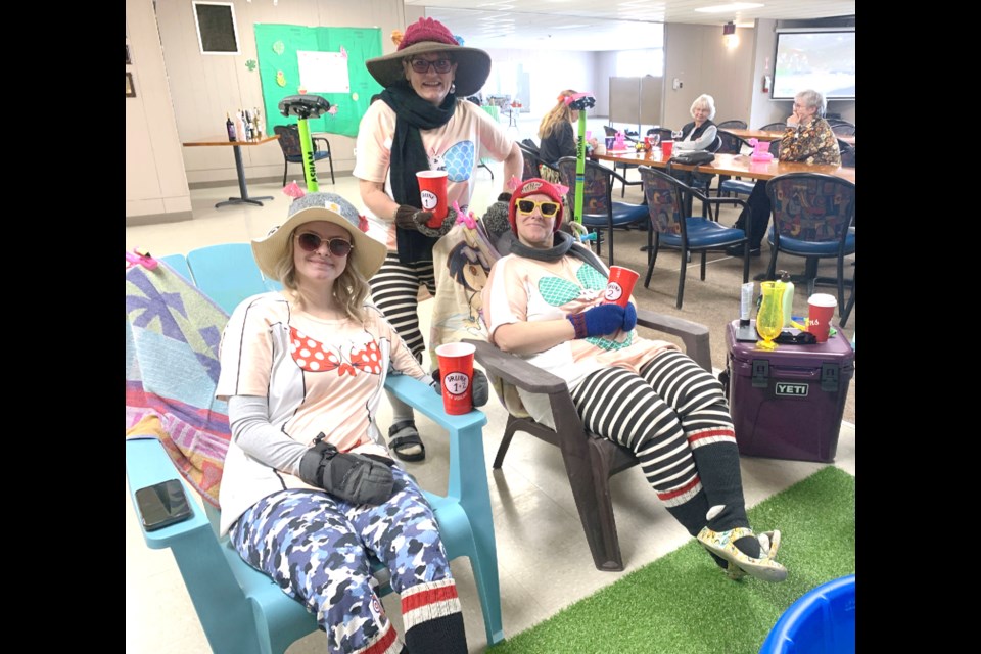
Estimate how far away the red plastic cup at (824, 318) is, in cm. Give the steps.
Opposite edges: (822, 293), (823, 342)
Real size: about 17.9 cm
Apparent size = sqrt((823 - 822)^2 + (342 - 293)^2) = 49 px
Focal length: about 620 px
Depth = focal length * real size / apparent size = 620 * 17.9 / 49 = 226.5 cm
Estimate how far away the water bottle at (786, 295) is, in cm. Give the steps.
Opposite edges: (784, 270), (789, 325)
Real size: about 20.6 cm
Apparent size = sqrt((789 - 784)^2 + (325 - 270)^2) = 55 px
Depth = focal length * real size / apparent size = 620 * 20.6 / 55 = 232.2 cm
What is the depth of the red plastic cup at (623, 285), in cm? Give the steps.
Opposite edges: (625, 267), (617, 304)
Real size: about 11.7 cm
Apparent size = sqrt((625 - 617)^2 + (304 - 267)^2) = 38 px
Depth = focal length * real size / apparent size = 620 * 11.7 / 38 = 190.9 cm
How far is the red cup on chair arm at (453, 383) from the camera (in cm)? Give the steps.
Opposite edges: (456, 342), (456, 415)
Real size: about 18.0 cm
Apparent size = 415 - 342 = 73 px
Depth = focal length * real size / apparent size = 620 * 18.0 / 73 = 152.9 cm
